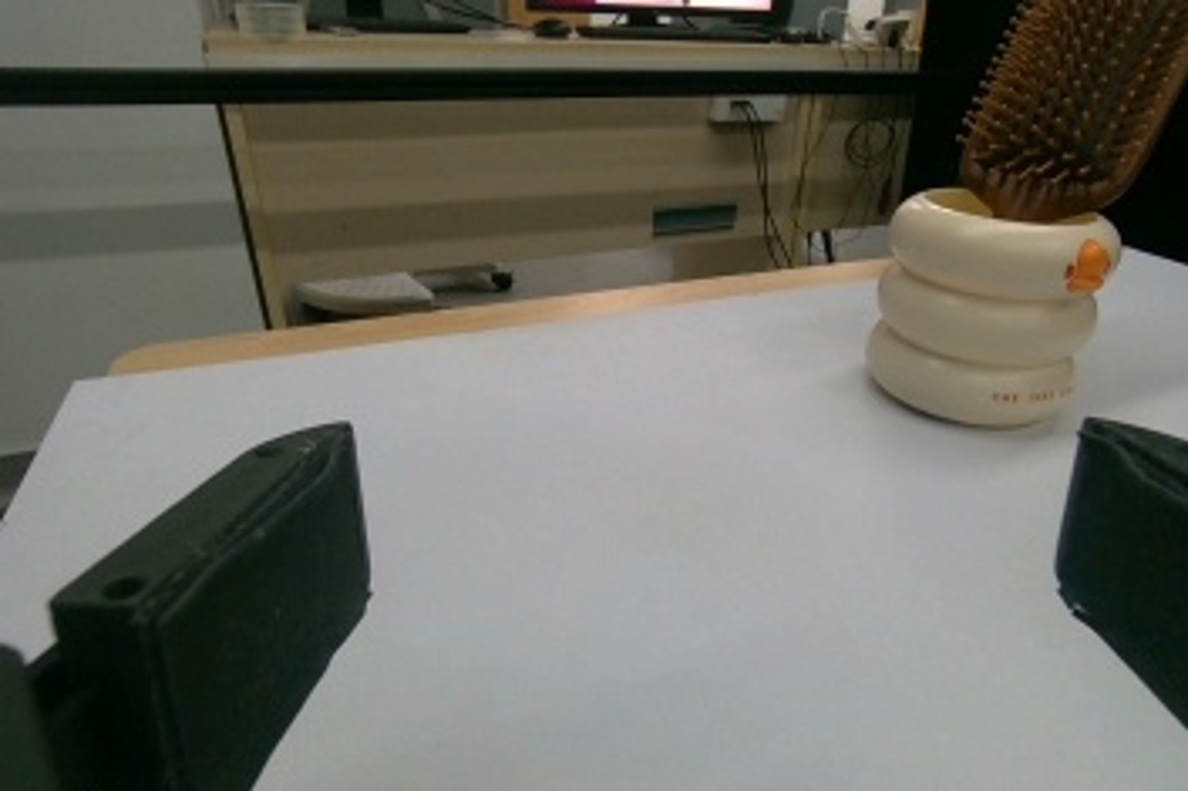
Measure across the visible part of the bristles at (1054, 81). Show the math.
Actual span ≈ 8.3 cm
Opposite edges: (996, 52), (1158, 133)
Apparent span = √((1158 − 996)² + (133 − 52)²) = 181 px
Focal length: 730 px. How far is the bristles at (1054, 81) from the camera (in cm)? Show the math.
Depth = focal length × actual span / apparent span = 730 × 8.3 / 181 = 33.5 cm
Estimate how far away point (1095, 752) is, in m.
0.196
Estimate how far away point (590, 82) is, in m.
1.107
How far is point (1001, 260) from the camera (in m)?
0.313
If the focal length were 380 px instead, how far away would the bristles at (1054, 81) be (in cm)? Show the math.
Depth = focal length × actual span / apparent span = 380 × 8.3 / 181 = 17.4 cm
